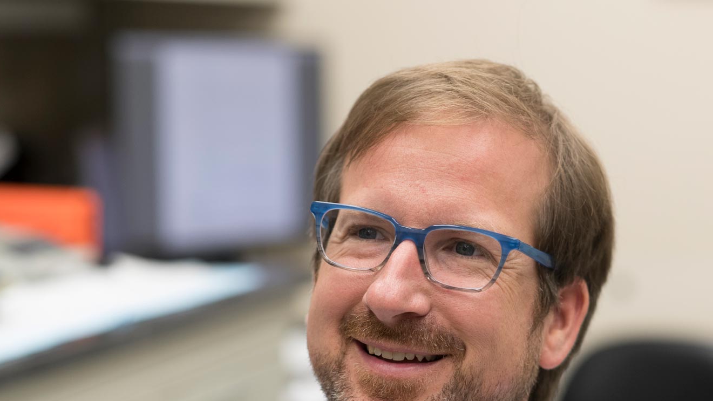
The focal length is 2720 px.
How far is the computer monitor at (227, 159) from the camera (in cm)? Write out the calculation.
Edge pixels: (215, 36), (215, 255)
Actual size: about 23.5 cm
Size in pixels = 255 - 36 = 219 px
Depth = focal length * actual size / size in pixels = 2720 * 23.5 / 219 = 291.9 cm
